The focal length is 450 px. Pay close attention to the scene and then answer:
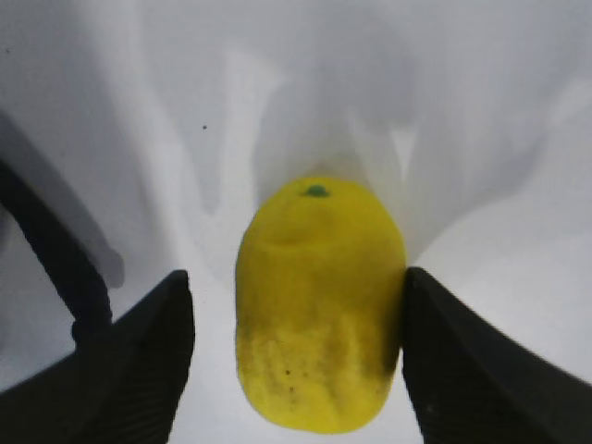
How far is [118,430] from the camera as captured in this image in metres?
0.075

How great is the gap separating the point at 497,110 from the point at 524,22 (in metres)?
0.022

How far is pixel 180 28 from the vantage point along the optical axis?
0.135 m

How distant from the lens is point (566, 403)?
6.5 cm

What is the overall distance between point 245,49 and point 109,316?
4.33 inches

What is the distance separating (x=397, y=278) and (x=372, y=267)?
0.035ft

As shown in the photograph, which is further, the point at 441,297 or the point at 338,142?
the point at 338,142

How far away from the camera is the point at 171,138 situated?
14.9cm

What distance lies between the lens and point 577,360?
14.0cm

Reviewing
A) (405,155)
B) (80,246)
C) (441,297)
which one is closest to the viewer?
(441,297)

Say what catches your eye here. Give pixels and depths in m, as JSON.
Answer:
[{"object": "lemon", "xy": [319, 306], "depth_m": 0.107}]

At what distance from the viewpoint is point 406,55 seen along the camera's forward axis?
4.77 inches

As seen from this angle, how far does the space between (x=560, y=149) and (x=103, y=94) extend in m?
0.137

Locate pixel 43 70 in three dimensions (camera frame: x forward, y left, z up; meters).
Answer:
(0.152, 0.085, 0.045)

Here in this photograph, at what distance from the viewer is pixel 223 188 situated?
0.151 metres

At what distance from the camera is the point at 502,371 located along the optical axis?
7.5 cm

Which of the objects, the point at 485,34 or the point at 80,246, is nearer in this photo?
the point at 485,34

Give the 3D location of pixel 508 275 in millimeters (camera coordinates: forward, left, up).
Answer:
(136, -62, -21)
